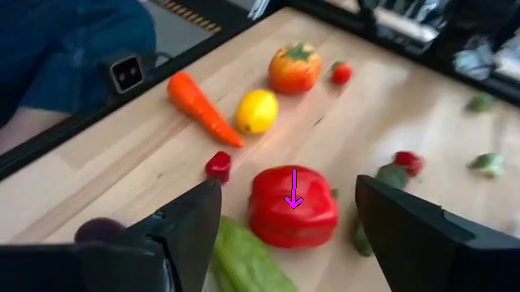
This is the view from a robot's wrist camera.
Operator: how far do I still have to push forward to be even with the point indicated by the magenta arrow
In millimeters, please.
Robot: 107 mm
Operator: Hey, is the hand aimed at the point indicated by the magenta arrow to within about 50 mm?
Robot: No
